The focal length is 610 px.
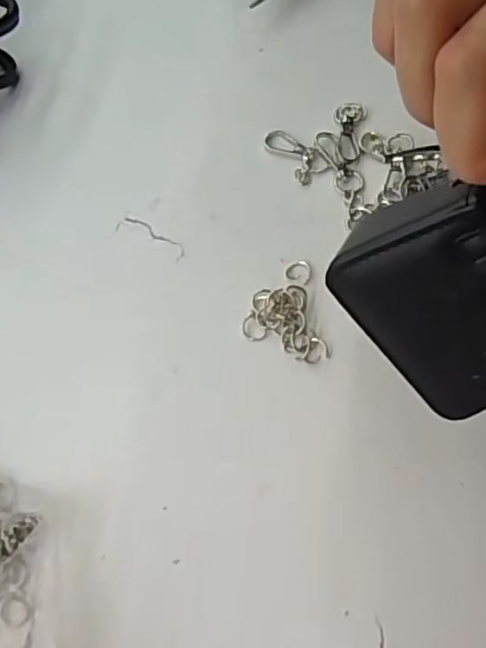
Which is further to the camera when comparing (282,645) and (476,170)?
(282,645)

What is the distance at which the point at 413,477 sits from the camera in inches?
10.49

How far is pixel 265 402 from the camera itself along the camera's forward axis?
0.949 feet

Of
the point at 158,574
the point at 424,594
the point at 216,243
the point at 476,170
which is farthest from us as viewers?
the point at 216,243

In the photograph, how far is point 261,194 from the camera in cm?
31.9

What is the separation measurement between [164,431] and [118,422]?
2.3 cm

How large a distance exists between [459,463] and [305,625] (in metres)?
0.089

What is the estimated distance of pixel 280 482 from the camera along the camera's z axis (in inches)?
11.00

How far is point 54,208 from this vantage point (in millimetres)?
340

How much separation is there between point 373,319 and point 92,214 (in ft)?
0.610

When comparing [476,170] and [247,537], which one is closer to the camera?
[476,170]

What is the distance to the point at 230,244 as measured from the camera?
12.39 inches

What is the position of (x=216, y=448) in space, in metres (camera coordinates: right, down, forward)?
(-0.010, 0.054, 0.289)

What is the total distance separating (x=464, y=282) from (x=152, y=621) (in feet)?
0.623

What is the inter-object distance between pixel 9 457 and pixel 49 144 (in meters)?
0.170

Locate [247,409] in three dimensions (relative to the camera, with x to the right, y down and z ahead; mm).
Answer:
(3, 38, 290)

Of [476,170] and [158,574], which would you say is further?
[158,574]

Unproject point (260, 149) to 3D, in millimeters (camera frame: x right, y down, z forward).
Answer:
(9, -96, 325)

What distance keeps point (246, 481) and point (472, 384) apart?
0.115m

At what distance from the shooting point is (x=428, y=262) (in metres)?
0.187

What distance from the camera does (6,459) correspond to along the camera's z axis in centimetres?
30.5

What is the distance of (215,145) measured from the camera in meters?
0.330

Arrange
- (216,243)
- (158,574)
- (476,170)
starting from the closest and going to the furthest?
(476,170), (158,574), (216,243)
